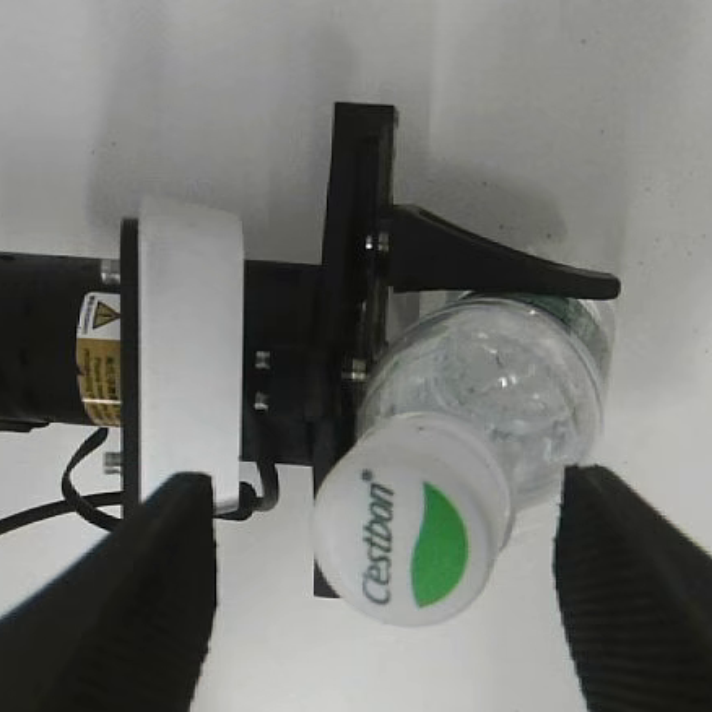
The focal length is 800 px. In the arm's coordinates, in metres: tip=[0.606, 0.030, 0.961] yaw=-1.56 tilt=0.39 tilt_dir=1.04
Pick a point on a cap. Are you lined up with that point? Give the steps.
Cap: at (418, 520)
Where the gripper would land: (426, 478)
Gap right in the image ≈ -0.001 m
Gap up in the image ≈ -0.007 m
Image right, in the arm's axes = (cos(yaw), sin(yaw)) = (cos(-1.56), sin(-1.56)) = (0.011, -1.000)
Image up, in the arm's axes = (-sin(yaw), cos(yaw)) = (1.000, 0.011)
Move = gap right × image right + gap up × image up = -0.001 × (0.011, -1.000) + (-0.007) × (1.000, 0.011) = (-0.007, 0.001) m
New position = tip + move = (0.606, 0.030) + (-0.007, 0.001) = (0.599, 0.031) m
Length of the move = √((-0.007)² + 0.001²) = 0.007 m
Lined up (within 0.02 m)? 0.007 < 0.02, so yes
